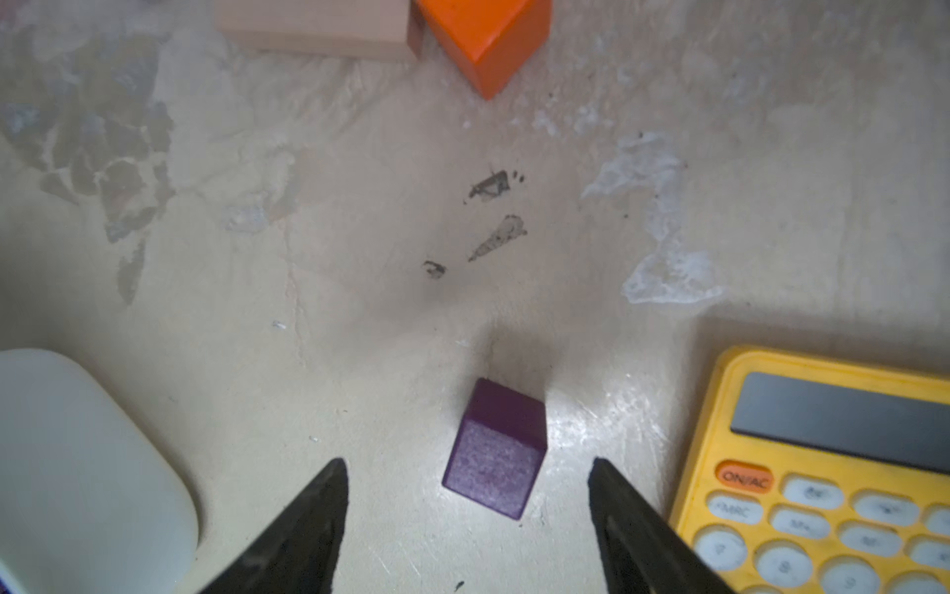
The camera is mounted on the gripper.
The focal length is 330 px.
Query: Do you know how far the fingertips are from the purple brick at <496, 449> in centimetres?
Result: 1.9 centimeters
